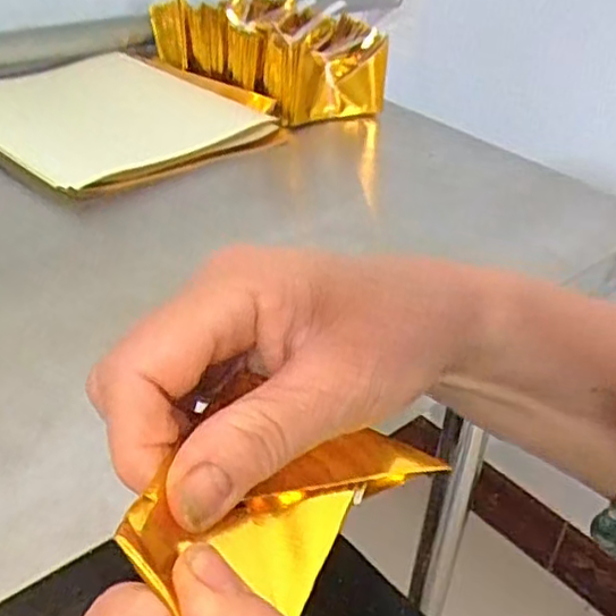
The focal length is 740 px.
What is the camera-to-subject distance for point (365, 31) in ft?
2.25

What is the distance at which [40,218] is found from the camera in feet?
1.78

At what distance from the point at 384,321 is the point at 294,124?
50.2cm

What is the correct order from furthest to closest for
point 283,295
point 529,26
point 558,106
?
point 558,106, point 529,26, point 283,295

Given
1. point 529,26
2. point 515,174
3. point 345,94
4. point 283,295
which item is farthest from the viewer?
point 529,26

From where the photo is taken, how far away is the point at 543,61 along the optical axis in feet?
3.15

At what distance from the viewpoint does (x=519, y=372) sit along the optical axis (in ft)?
0.88

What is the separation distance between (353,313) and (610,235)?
15.91 inches

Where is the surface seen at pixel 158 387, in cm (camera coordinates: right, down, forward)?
(-4.0, 2.1, 19.7)

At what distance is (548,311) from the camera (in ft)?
0.87

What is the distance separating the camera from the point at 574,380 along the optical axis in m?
0.27

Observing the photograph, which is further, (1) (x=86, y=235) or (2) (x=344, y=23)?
(2) (x=344, y=23)

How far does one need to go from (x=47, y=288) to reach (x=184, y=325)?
0.30 meters

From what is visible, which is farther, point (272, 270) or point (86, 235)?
point (86, 235)

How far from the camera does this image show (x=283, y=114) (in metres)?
0.70

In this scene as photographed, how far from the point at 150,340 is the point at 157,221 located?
345 mm

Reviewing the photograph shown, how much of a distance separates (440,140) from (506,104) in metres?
0.49

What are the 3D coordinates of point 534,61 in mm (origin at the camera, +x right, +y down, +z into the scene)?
(296, -321, 960)

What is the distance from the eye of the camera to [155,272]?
0.49 metres

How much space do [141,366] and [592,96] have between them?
0.90 meters

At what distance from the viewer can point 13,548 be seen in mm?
313

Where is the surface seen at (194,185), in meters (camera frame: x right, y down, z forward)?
(-0.086, -0.093, 0.563)
